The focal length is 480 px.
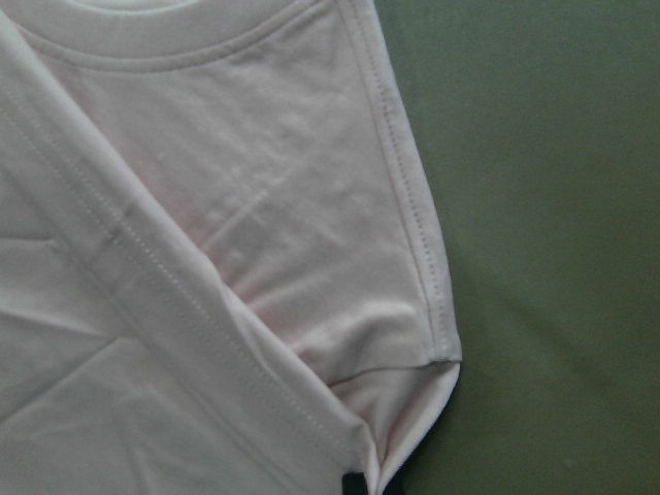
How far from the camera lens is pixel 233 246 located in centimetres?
16.4

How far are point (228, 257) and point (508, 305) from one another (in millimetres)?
96

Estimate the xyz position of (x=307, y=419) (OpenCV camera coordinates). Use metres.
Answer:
(-0.008, 0.056, 0.155)

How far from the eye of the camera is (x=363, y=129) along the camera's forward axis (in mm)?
166

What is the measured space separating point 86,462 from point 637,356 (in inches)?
7.37

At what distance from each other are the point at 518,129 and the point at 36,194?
168 millimetres

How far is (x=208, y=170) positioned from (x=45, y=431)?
0.345 ft

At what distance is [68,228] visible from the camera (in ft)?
0.54

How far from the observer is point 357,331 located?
15.8cm

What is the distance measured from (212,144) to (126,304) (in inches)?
2.47

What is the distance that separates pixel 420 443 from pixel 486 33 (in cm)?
14.1

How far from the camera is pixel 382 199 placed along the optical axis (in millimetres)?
164

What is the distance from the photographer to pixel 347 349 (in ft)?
0.52

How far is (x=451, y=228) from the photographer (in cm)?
16.1

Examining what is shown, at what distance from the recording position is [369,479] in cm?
15.0

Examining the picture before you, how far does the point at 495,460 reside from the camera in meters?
0.16

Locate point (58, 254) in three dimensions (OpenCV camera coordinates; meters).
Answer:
(-0.096, 0.003, 0.167)

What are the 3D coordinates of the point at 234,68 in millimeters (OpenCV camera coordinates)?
(-34, -63, 170)
